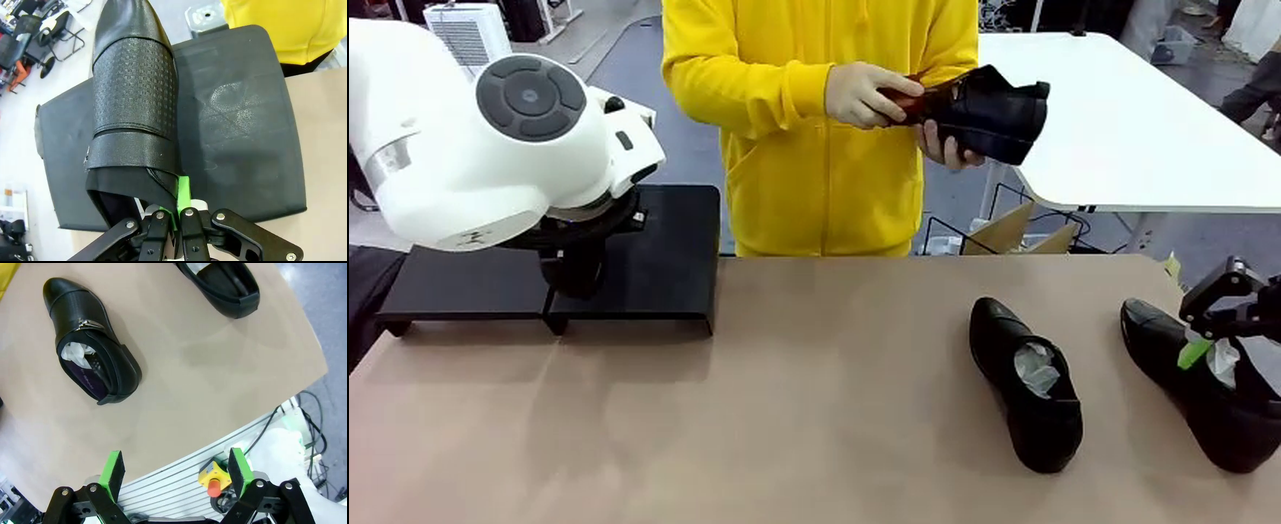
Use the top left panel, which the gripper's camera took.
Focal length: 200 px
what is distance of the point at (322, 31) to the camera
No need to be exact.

Roughly 284 mm

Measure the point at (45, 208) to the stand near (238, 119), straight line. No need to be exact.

Roughly 2168 mm

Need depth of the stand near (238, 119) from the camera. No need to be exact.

Roughly 232 mm

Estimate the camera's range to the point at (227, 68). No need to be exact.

Roughly 234 mm

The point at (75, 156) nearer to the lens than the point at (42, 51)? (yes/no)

Yes

